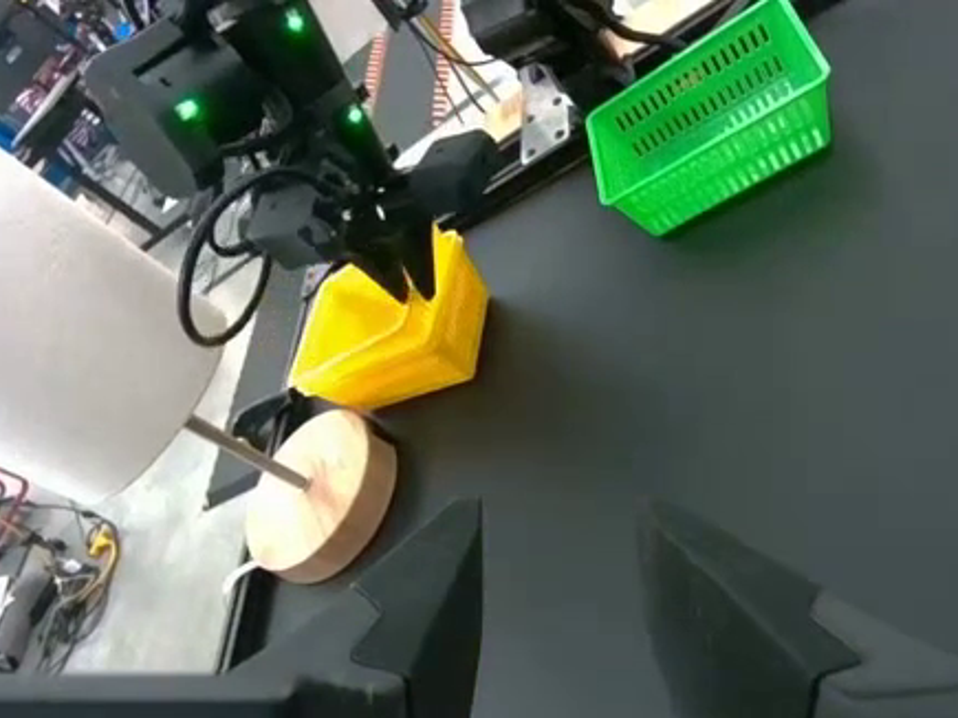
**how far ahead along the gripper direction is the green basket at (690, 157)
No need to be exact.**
~39 centimeters

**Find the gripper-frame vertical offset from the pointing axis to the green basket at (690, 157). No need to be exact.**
up by 5 centimeters

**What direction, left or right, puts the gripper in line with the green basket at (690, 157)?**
right

